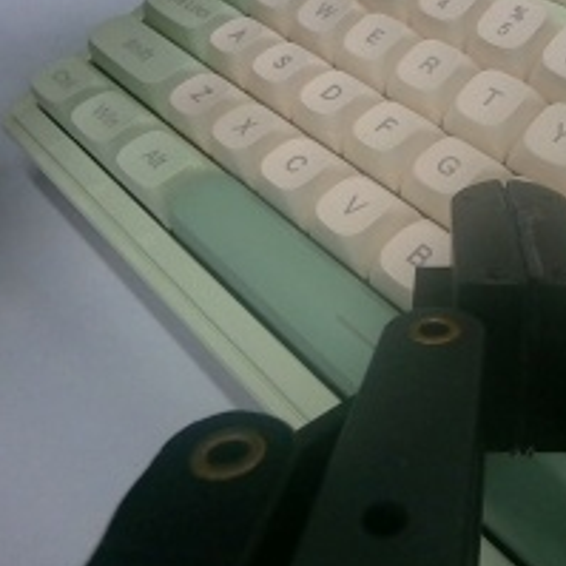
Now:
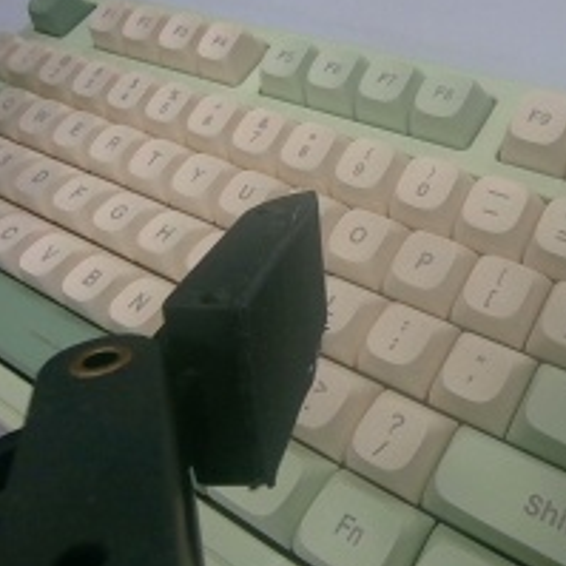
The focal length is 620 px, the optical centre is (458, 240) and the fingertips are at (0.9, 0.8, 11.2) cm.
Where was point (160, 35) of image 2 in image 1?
out of view
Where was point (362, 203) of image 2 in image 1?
out of view
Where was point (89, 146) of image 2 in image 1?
[396, 63]
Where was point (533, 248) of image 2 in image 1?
out of view
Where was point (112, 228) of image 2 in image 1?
[441, 189]
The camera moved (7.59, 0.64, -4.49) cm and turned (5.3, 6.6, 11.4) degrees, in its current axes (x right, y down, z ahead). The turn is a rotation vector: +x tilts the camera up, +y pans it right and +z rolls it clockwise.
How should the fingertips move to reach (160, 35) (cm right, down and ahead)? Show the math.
Same point in image 1: out of view, so can't triangulate
Depth ≈ 20.7 cm
Right of the camera = (x − centre x) × depth / focal length = (160 − 458) × 20.7 / 620 = -9.9 cm
Down from the camera = (y − centre y) × depth / focal length = (35 − 240) × 20.7 / 620 = -6.8 cm
From the fingertips = (right, down, depth) − fingertips = (-9.9, -6.8, 20.7) − (0.9, 0.8, 11.2) = (-10.8, -7.6, 9.5) cm
Between the fingers? no
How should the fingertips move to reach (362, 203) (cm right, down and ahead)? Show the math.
Same point in image 1: out of view, so can't triangulate
Depth ≈ 15.9 cm
Right of the camera = (x − centre x) × depth / focal length = (362 − 458) × 15.9 / 620 = -2.5 cm
Down from the camera = (y − centre y) × depth / focal length = (203 − 240) × 15.9 / 620 = -0.9 cm
From the fingertips = (right, down, depth) − fingertips = (-2.5, -0.9, 15.9) − (0.9, 0.8, 11.2) = (-3.4, -1.7, 4.7) cm
Between the fingers? no
